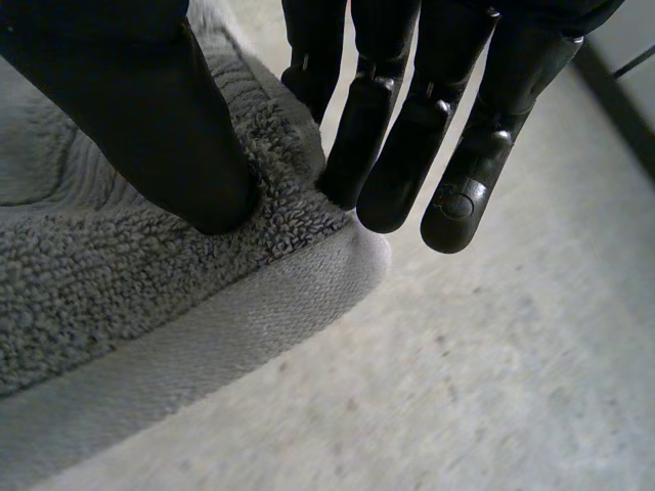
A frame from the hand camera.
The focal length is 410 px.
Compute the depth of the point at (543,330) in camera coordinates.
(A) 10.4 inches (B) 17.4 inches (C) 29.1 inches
C

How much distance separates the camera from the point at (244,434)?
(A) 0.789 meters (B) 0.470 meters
B

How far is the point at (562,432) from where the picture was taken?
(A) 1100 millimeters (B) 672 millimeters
B

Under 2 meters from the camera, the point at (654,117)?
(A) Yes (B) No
A

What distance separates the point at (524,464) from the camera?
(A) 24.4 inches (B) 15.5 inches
A

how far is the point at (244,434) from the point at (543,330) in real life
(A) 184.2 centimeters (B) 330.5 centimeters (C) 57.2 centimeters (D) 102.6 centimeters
C

